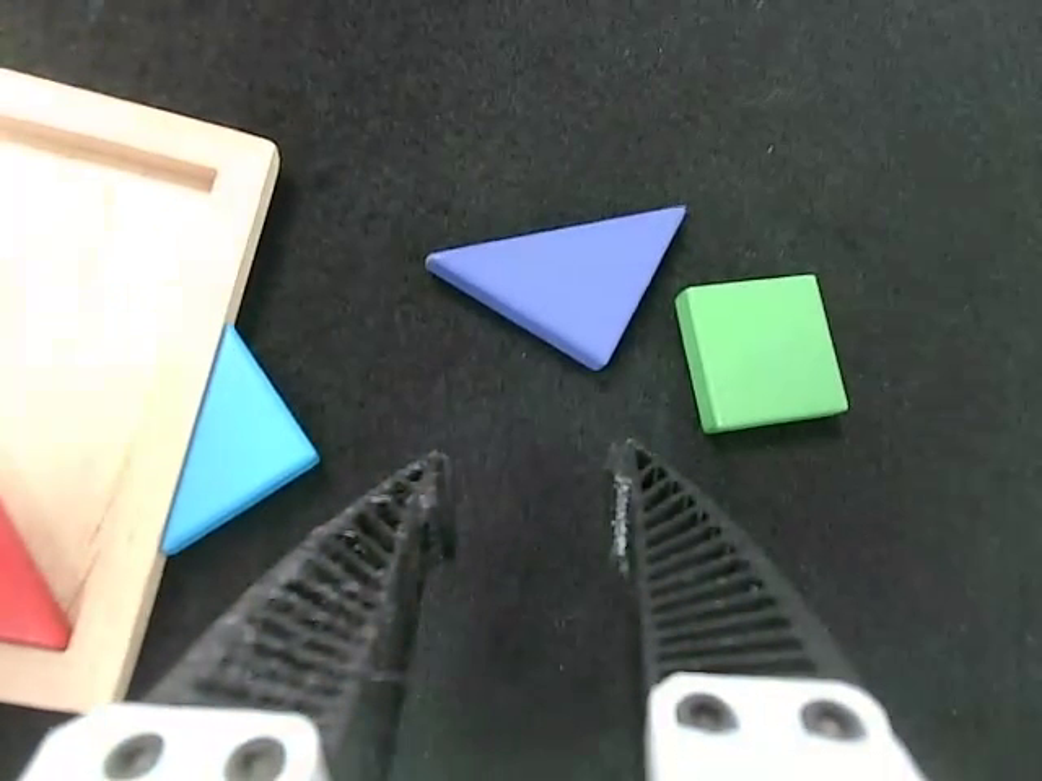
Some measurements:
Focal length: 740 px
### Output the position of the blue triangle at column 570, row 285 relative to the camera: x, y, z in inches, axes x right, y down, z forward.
0.5, -0.9, 6.8

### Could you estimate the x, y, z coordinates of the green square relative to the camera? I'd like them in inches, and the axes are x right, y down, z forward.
2.3, -0.4, 7.0

